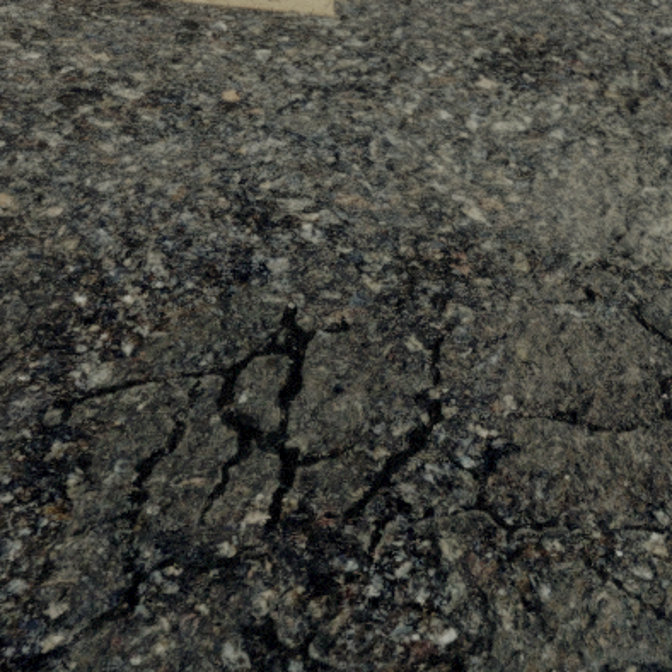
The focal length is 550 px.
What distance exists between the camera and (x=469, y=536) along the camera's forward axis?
1.44 meters

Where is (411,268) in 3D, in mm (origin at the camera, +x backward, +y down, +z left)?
(-1810, -231, -263)

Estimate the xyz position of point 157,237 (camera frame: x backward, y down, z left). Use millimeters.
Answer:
(-1839, -322, 555)

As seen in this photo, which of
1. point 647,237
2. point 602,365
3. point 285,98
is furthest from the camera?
point 285,98

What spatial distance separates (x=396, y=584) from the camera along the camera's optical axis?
1.39m

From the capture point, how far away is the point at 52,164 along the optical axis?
6.47ft

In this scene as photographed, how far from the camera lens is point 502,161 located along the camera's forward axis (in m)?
2.06

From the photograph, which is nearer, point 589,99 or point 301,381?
point 301,381

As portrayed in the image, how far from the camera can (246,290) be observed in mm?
1759

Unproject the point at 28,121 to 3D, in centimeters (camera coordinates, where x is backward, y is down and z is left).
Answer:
(-206, -77, 107)

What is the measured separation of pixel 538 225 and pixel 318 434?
1098mm

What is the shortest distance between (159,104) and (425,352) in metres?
1.40

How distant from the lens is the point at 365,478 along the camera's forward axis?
4.94 feet

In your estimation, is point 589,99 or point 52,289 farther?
point 589,99

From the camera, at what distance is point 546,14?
2.60 metres

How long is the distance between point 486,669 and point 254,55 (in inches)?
91.3

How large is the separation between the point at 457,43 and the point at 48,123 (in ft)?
5.70

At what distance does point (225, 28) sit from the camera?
2386 millimetres

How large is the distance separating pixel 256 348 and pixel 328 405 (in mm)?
274

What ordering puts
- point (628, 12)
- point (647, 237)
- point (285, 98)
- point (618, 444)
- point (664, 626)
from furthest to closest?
point (628, 12) → point (285, 98) → point (647, 237) → point (618, 444) → point (664, 626)

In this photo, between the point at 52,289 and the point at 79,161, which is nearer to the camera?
the point at 52,289

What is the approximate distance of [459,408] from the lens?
159cm

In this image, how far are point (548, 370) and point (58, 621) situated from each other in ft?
4.57
